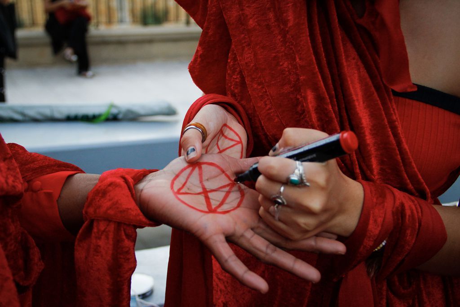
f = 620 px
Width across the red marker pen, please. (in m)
To grasp the red marker pen, the gripper must open about 0.019 meters.
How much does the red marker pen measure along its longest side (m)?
Physically, the red marker pen is about 0.132 meters in length.
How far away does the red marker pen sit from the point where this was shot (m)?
The depth at the red marker pen is 0.648 meters.
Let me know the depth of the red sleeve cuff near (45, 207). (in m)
Along the camera's viewing axis, the red sleeve cuff near (45, 207) is 0.733 meters out.
